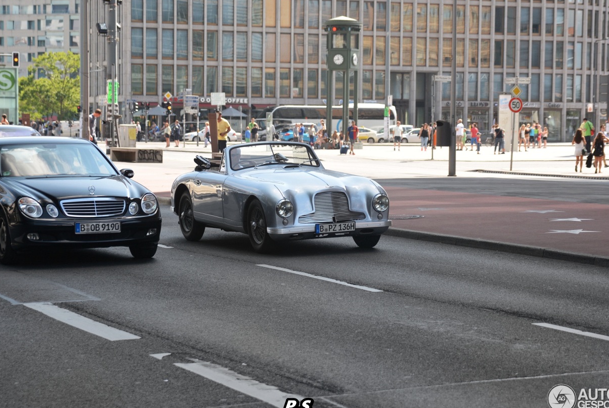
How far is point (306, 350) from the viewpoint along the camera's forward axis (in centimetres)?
635

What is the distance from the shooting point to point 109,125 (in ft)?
145

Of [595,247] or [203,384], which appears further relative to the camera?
[595,247]

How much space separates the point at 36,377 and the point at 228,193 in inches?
270

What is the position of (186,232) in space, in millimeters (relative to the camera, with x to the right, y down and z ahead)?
(-1653, 403, 13524)

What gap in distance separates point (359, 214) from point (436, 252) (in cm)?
118

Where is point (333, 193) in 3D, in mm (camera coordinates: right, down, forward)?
(351, -129, 11799)

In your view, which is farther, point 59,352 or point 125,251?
point 125,251

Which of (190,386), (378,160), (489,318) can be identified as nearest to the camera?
(190,386)

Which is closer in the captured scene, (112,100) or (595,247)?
(595,247)

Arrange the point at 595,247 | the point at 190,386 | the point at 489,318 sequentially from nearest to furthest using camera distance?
the point at 190,386 → the point at 489,318 → the point at 595,247

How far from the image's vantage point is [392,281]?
970 cm

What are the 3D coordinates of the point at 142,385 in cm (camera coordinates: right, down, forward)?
(-91, 102, 541)

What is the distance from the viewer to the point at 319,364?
19.5 ft

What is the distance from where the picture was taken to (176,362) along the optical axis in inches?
236

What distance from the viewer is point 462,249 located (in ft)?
41.2

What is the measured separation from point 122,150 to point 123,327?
95.4 feet

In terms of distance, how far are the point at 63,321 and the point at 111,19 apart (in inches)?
1090

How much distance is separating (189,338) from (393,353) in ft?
4.80

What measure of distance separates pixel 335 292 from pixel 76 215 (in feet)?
10.8

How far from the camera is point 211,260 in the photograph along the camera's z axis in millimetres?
11332

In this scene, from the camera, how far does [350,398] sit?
16.8 feet

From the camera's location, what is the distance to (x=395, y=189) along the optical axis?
23.2 m
